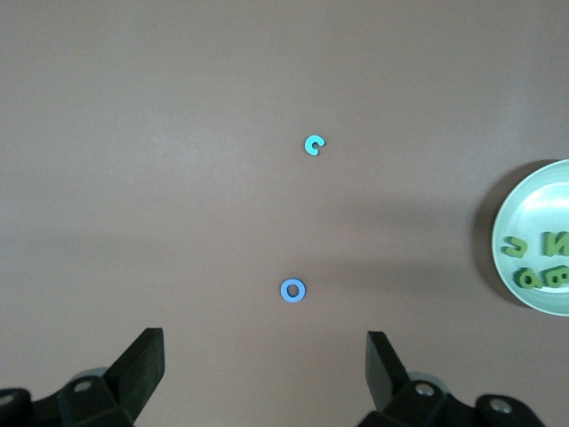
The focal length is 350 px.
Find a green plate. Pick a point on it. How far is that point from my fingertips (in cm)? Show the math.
Where the fingertips would meet: pixel (265, 347), depth ≈ 16.4 cm
Green plate: pixel (530, 233), depth ≈ 44.3 cm
Forward = object depth - fingertip depth = 44.3 - 16.4 = 27.9 cm
Right of the fingertips ≈ 32.5 cm
Down from the fingertips ≈ -4.1 cm
Straight-line distance = √(forward² + right² + down²) = √(27.9² + 32.5² + (-4.1)²) = 43.0 cm
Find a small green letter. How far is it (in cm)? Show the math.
Location: (526, 279)
Edge pixels: (518, 270), (535, 287)
Size in pixels = √((535 - 518)² + (287 - 270)²) = 24 px
True size ≈ 2.9 cm
Distance from the camera = focal length · true size / size in pixels = 350 · 2.9 / 24 = 42.3 cm
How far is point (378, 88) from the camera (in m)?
0.437
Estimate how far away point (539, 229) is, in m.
0.442
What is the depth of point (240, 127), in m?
0.452
